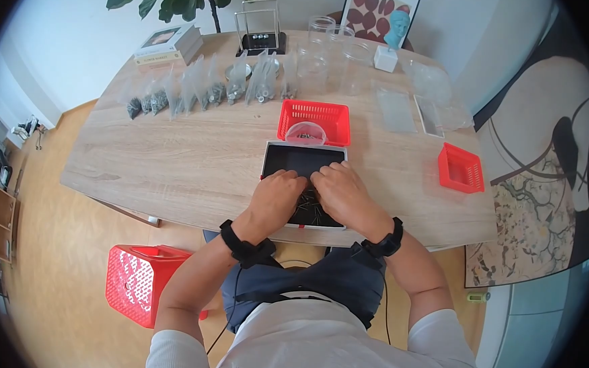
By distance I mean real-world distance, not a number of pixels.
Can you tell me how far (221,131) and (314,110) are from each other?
0.238m

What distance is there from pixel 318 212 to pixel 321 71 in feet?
1.295

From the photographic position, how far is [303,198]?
1.385 feet

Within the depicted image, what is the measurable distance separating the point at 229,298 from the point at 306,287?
0.724 feet

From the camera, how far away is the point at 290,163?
0.454 metres

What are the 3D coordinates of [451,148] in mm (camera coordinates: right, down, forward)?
(413, -88, 421)

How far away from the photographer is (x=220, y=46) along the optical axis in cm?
63.2

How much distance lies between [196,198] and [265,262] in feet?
0.796

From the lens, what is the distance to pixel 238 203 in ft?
1.405

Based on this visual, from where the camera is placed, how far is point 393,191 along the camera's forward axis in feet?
1.441

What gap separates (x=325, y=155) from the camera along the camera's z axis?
45.1 cm

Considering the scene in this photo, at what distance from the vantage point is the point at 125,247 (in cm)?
64.6

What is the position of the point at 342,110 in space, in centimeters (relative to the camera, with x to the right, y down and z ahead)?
(11.5, -17.3, 46.2)

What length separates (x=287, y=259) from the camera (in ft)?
3.436

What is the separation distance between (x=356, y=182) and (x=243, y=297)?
41.0cm

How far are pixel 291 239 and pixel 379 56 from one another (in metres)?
0.615

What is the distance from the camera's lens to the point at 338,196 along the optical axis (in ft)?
1.085

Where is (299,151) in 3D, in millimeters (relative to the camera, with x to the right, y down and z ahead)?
(12, -72, 447)
